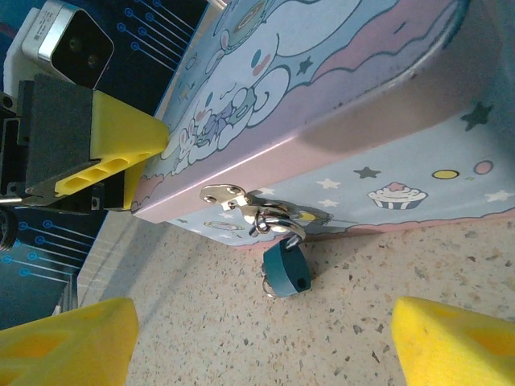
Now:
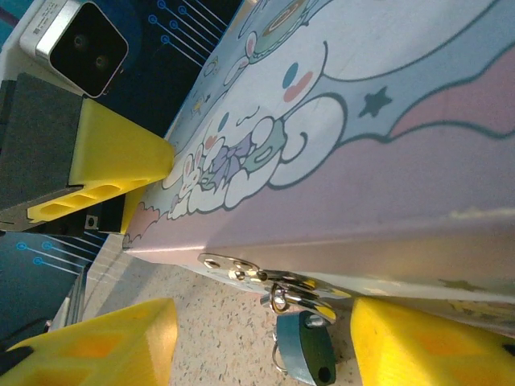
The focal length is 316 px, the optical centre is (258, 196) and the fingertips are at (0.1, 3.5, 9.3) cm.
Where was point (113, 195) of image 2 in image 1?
[121, 168]
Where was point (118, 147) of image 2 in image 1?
[126, 128]
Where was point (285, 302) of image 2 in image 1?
[267, 225]
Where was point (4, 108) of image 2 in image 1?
[24, 105]
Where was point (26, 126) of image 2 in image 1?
[47, 117]
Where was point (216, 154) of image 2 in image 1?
[207, 122]
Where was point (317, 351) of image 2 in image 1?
[295, 266]
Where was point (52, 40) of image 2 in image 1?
[52, 44]
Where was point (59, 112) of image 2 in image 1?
[74, 103]
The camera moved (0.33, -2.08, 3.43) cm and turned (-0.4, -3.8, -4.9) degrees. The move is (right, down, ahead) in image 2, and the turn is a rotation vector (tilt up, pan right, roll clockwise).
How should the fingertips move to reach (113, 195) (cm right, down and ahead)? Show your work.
Match in image 1: (121, 168)
Lens distortion: small
Corrected for the turn = (121, 168) rotated by (0.4, 3.8, 4.9) degrees = (148, 156)
Disparity in y = 156 − 195 = -39 px
Pixels from centre = 156 − 196 = -40 px
Depth = (focal length × move down − pixels from centre × move ahead) ÷ disparity = (316 × (-2.08) − (-40) × 3.43) ÷ (-39) = (-657.28 − (-137.2)) ÷ (-39) = -520.08 ÷ (-39) = 13.3 cm
Right of the camera = (x − centre x) × depth ÷ focal length = (113 − 258) × 13.3 ÷ 316 = -6.1 cm
Down from the camera = (y − centre y) × depth ÷ focal length = (195 − 196) × 13.3 ÷ 316 = 0.0 cm
Offset = (right, down, depth) − fingertips = (-6.1, 0.0, 13.3) − (0.1, 3.5, 9.3) = (-6.2, -3.5, 4.0) cm
Between the fingers? no
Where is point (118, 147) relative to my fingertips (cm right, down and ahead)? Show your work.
Match in image 1: (126, 128)
Lens distortion: small
Corrected for the turn = (126, 128) rotated by (0.4, 3.8, 4.9) degrees = (156, 117)
Disparity in x = 156 − 118 = 38 px
Pixels from centre = 156 − 258 = -102 px
Depth = (focal length × move right − pixels from centre × move ahead) ÷ disparity = (316 × 0.33 − (-102) × 3.43) ÷ 38 = (104.28 − (-349.86)) ÷ 38 = 454.14 ÷ 38 = 12.0 cm
Right of the camera = (x − centre x) × depth ÷ focal length = (118 − 258) × 12.0 ÷ 316 = -5.3 cm
Down from the camera = (y − centre y) × depth ÷ focal length = (147 − 196) × 12.0 ÷ 316 = -1.9 cm
Offset = (right, down, depth) − fingertips = (-5.3, -1.9, 12.0) − (0.1, 3.5, 9.3) = (-5.4, -5.4, 2.7) cm
Between the fingers? no
